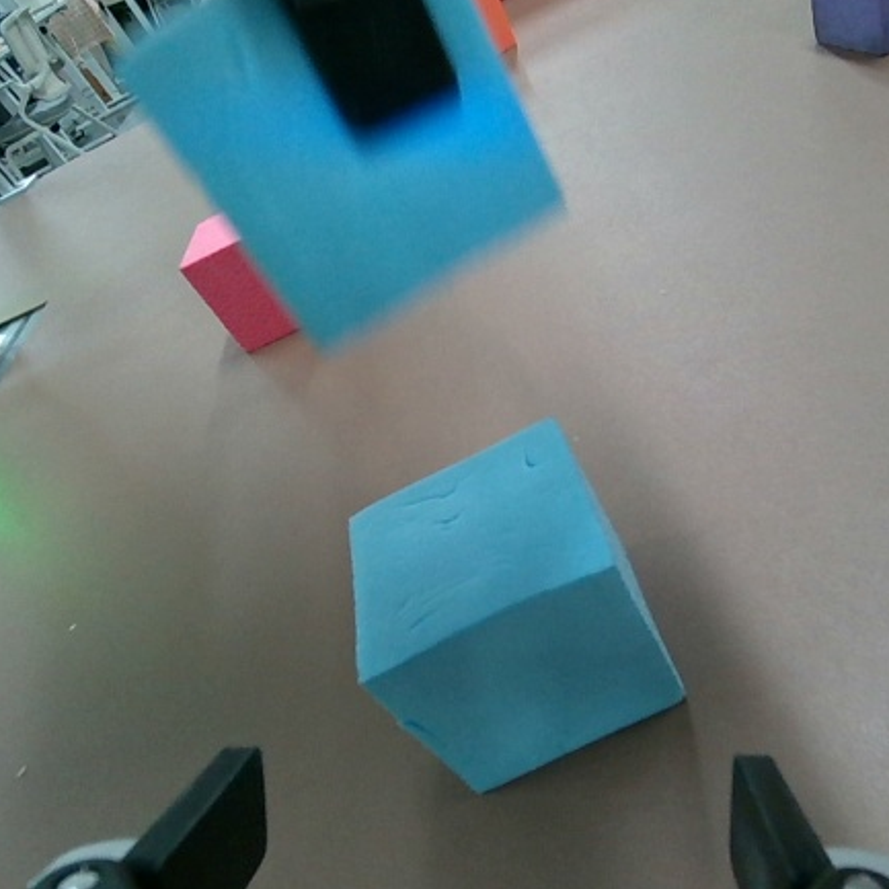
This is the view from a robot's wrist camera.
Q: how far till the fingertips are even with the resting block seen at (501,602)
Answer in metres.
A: Estimated 0.015 m.
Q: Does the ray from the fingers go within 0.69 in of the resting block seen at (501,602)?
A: no
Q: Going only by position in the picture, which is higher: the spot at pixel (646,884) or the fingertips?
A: The fingertips are higher in the picture.
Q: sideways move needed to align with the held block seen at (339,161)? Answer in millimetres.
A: My estimate is 27 mm left.
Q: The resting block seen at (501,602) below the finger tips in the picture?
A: No.
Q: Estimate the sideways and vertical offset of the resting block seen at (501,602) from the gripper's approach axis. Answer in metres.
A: It's 0.001 m left and 0.032 m up in the gripper's frame.
